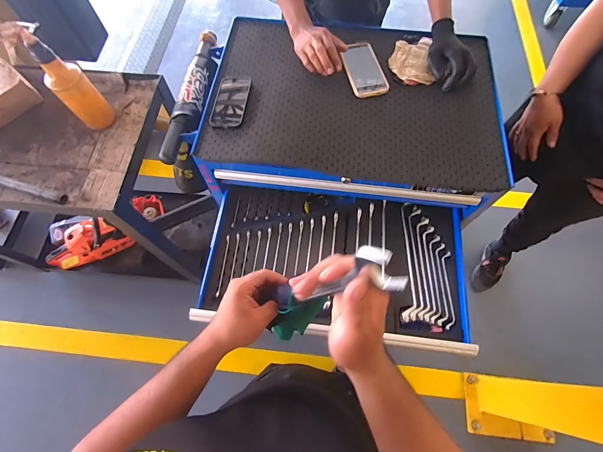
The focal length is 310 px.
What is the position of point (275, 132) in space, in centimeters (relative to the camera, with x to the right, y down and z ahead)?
(-5.7, -20.4, 68.1)

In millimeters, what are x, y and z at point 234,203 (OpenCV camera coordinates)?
(-174, -58, 814)

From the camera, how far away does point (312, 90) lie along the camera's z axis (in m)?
0.746

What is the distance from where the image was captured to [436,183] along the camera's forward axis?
65.4 centimetres

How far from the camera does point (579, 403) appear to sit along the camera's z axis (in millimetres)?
1166

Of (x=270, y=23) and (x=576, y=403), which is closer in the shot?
(x=270, y=23)

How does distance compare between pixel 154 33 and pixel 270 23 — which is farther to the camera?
pixel 154 33

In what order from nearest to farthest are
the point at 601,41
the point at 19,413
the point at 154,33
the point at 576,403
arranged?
the point at 601,41 → the point at 576,403 → the point at 19,413 → the point at 154,33

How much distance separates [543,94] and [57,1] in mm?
1512

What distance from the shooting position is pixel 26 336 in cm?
145.3

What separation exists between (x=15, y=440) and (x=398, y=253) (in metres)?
1.762

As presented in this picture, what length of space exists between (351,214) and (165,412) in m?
0.563

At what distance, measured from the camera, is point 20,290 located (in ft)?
4.951

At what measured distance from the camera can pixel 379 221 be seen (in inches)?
30.81

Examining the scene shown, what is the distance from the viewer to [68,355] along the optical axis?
1.447 meters

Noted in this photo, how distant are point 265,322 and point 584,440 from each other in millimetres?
1496

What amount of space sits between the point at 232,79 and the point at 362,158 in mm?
376

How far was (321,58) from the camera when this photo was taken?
71.0 cm

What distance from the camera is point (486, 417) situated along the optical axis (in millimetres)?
1289

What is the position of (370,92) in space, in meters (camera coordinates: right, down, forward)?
(0.163, -0.316, 0.743)

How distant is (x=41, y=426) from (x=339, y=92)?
1.794 m

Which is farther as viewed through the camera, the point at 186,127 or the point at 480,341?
the point at 480,341

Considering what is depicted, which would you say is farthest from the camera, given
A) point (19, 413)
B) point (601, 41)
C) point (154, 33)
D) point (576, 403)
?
point (154, 33)
